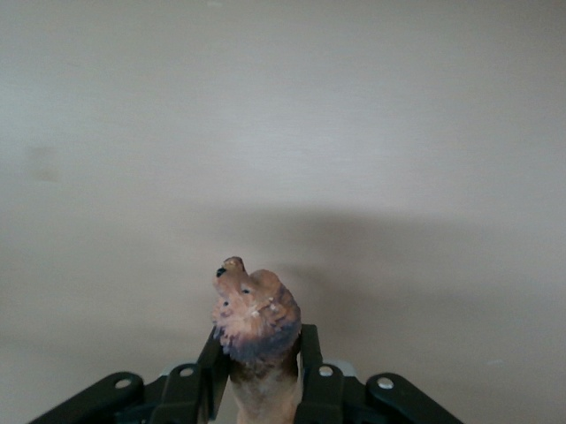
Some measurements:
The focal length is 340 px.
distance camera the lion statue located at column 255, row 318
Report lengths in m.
About 0.118 m.
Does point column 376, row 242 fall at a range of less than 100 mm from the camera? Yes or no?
No.
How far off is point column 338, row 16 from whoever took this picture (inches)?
About 9.8 in.
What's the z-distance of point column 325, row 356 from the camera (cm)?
About 28.0 cm.
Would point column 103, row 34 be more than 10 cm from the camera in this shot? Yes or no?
Yes.
